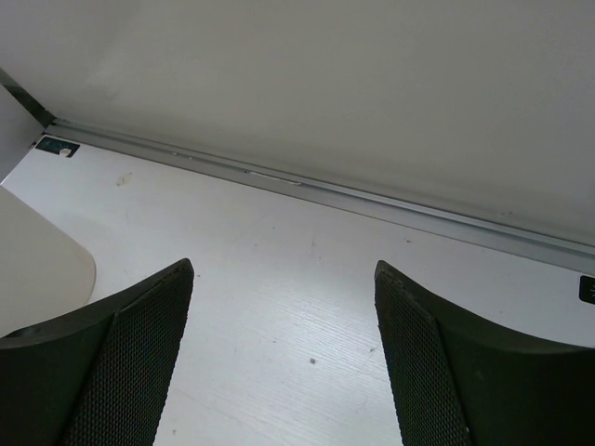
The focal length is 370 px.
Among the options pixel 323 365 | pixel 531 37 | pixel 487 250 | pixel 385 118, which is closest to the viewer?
pixel 531 37

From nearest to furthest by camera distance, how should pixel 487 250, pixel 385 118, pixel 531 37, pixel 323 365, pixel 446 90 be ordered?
pixel 531 37 < pixel 446 90 < pixel 385 118 < pixel 323 365 < pixel 487 250

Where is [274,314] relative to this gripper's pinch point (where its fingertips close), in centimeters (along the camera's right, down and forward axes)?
(-2.5, 9.9, 33.9)

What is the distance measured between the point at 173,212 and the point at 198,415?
31.5 centimetres

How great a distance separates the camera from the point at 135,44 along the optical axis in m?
0.475

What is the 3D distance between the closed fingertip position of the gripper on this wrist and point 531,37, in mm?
281

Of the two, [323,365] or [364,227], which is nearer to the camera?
[323,365]

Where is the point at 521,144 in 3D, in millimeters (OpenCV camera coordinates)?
(229, -86, 370)

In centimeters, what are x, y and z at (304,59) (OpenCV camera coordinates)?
(0.7, -18.1, 38.7)

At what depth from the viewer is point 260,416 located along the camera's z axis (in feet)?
1.410

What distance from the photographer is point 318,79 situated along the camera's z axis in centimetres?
40.5

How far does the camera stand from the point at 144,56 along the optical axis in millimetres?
490

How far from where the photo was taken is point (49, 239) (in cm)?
48.6

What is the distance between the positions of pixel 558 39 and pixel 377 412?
393mm

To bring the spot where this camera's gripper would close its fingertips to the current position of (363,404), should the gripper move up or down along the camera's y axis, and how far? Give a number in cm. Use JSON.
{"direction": "down", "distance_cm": 18.7}

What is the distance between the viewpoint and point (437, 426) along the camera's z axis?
8.1cm

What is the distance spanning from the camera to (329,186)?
576mm

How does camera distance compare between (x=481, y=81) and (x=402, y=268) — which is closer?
(x=481, y=81)

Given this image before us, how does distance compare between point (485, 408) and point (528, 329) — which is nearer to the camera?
point (485, 408)

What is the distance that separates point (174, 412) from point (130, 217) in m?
0.324

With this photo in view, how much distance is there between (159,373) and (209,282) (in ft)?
1.392

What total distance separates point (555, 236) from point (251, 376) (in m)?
0.433

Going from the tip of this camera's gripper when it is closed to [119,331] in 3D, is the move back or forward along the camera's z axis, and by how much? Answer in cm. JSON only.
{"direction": "back", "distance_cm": 6.0}

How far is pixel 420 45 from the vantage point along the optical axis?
1.055 ft

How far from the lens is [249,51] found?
16.14 inches

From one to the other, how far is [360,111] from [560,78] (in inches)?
7.52

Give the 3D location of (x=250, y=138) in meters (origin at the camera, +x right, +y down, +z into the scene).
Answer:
(-0.073, -0.139, 0.566)
